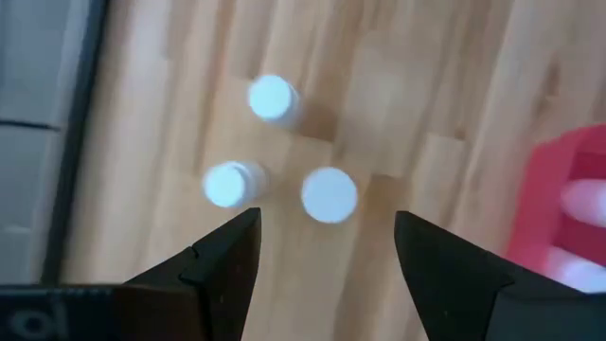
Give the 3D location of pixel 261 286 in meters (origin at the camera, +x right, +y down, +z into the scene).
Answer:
(-0.047, 0.120, 0.328)

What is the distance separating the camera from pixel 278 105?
247 mm

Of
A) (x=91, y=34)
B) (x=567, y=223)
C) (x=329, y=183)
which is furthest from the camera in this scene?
(x=91, y=34)

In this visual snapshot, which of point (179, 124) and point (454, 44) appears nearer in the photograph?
point (454, 44)

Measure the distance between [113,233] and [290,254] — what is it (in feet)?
0.674

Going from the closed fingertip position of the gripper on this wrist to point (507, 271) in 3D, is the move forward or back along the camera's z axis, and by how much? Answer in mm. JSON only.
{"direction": "back", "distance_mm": 44}

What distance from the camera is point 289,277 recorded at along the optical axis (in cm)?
32.3

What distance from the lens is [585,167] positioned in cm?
28.3

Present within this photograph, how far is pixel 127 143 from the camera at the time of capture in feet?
1.116

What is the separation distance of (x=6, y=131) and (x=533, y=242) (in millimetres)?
551

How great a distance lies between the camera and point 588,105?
28.1cm

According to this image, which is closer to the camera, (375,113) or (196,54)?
(375,113)

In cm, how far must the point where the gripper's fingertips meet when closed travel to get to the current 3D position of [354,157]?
20.7

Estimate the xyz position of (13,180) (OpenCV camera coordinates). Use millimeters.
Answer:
(-337, 7, 350)

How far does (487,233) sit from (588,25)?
0.693ft

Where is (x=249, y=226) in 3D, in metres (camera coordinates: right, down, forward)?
(-0.016, 0.015, 0.088)

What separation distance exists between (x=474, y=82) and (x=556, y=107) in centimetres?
7.7

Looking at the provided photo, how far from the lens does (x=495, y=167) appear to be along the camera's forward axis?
0.962 ft

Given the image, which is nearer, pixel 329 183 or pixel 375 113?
pixel 329 183

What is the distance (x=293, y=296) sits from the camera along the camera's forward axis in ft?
1.062

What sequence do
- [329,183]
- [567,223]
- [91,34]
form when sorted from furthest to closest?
[91,34] > [567,223] > [329,183]

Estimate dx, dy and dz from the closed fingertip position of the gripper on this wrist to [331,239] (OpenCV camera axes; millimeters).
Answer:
(17, 48, 207)

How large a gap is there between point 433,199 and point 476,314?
25.3cm

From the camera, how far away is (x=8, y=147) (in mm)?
350

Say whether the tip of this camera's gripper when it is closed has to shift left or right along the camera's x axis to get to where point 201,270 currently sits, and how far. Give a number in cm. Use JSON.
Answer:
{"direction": "left", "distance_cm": 3.2}

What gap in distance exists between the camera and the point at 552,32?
11.11 inches

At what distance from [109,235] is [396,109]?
0.344m
